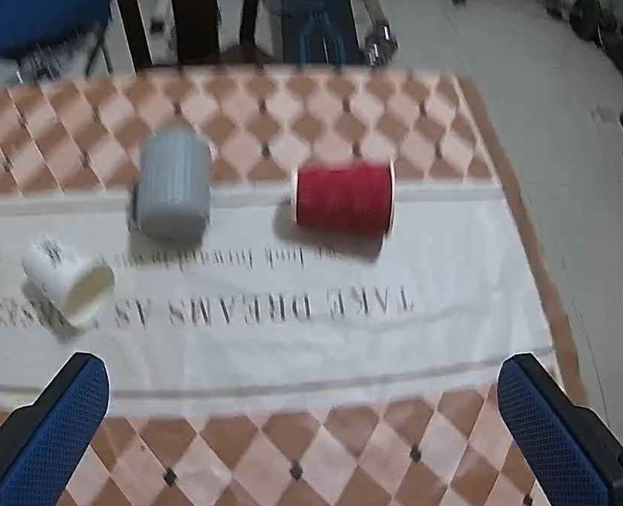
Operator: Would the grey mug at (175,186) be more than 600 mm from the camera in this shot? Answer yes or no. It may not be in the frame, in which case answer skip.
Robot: No
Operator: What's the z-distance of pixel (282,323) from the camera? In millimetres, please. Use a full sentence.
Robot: From the viewpoint of this photo, pixel (282,323) is 470 mm away.
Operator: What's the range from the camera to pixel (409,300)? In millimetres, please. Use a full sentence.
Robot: In this image, the depth of pixel (409,300) is roughly 499 mm.
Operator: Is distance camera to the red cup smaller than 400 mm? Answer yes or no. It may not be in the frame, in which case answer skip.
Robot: No
